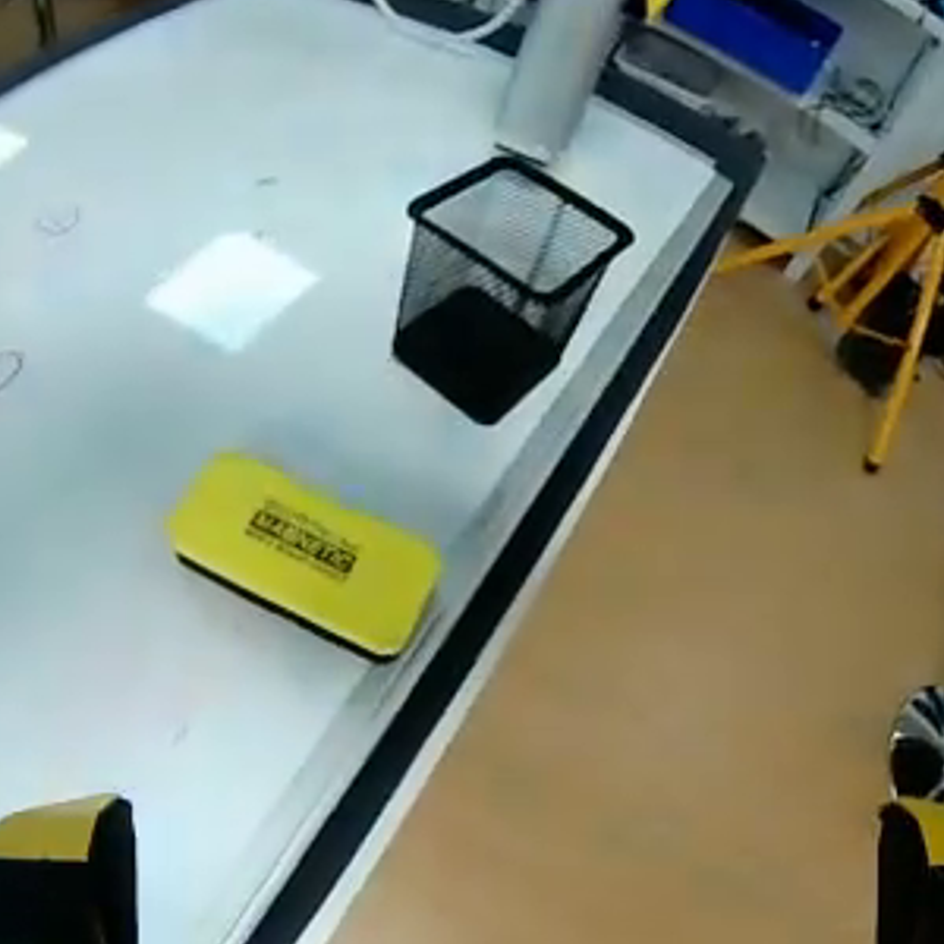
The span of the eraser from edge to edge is 2 in.
